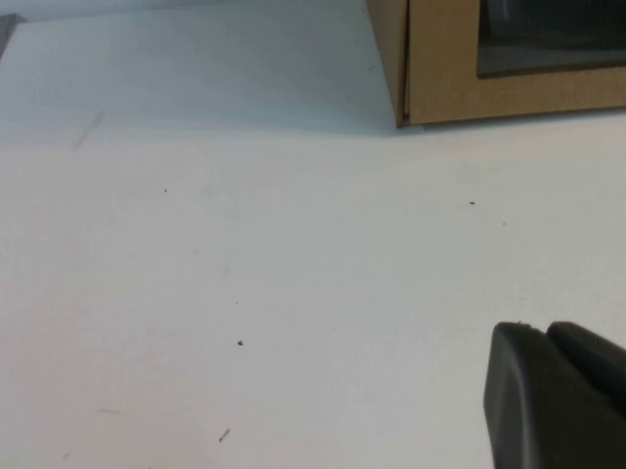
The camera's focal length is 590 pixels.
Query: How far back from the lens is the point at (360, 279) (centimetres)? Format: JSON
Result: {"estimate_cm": 31.4}
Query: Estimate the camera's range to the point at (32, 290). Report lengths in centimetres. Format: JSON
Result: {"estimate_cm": 32.8}
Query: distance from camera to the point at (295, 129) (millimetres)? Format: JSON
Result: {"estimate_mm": 438}
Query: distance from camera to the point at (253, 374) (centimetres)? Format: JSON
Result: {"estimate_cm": 27.3}
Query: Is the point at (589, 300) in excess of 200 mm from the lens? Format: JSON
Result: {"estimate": true}
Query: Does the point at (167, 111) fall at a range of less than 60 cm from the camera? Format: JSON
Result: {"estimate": true}
